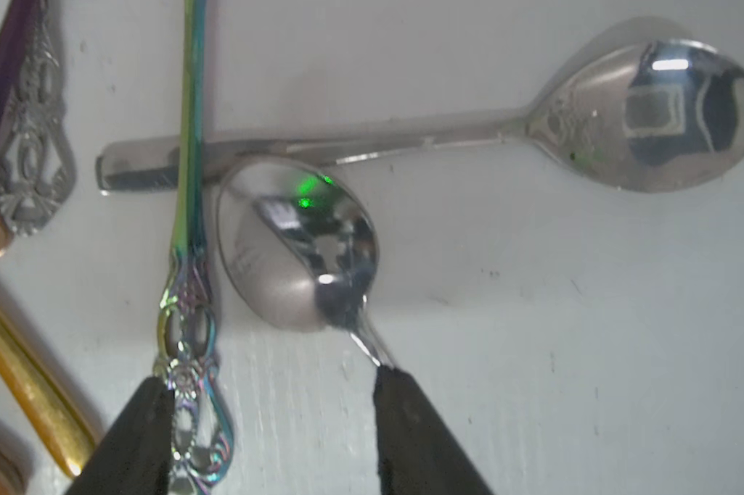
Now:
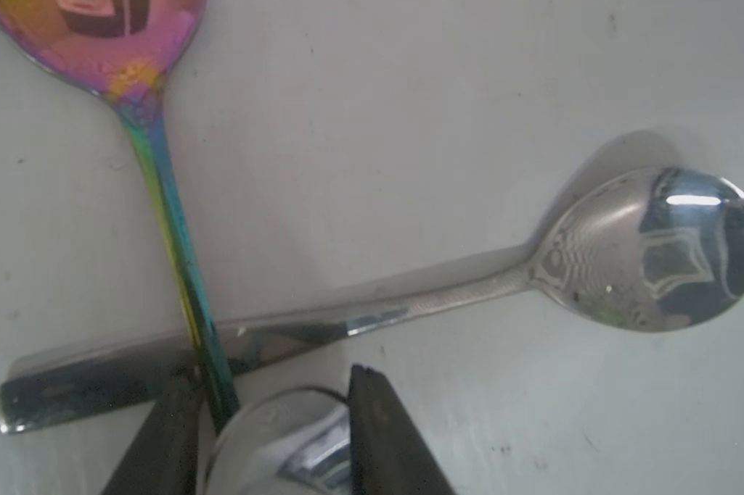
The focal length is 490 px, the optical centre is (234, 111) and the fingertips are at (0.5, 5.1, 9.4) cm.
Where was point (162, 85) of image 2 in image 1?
out of view
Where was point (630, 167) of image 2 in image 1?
[633, 42]
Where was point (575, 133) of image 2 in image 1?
[586, 11]
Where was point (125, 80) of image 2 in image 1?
out of view
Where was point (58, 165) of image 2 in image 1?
out of view
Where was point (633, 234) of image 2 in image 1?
[622, 89]
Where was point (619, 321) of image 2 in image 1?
[610, 178]
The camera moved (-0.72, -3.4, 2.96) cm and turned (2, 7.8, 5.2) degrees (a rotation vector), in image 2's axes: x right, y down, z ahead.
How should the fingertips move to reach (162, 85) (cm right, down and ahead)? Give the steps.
In image 1: out of view, so can't triangulate
Depth ≈ 9.5 cm
Right of the camera = (x − centre x) × depth ÷ focal length = (162 − 234) × 9.5 ÷ 490 = -1.4 cm
Down from the camera = (y − centre y) × depth ÷ focal length = (85 − 111) × 9.5 ÷ 490 = -0.5 cm
From the fingertips = (right, down, depth) − fingertips = (-1.4, -0.5, 9.5) − (0.5, 5.1, 9.4) = (-1.9, -5.6, 0.1) cm
Between the fingers? no
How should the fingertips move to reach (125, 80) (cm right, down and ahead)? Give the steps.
In image 1: out of view, so can't triangulate
Depth ≈ 9.0 cm
Right of the camera = (x − centre x) × depth ÷ focal length = (125 − 234) × 9.0 ÷ 490 = -2.0 cm
Down from the camera = (y − centre y) × depth ÷ focal length = (80 − 111) × 9.0 ÷ 490 = -0.6 cm
From the fingertips = (right, down, depth) − fingertips = (-2.0, -0.6, 9.0) − (0.5, 5.1, 9.4) = (-2.5, -5.7, -0.4) cm
Between the fingers? no
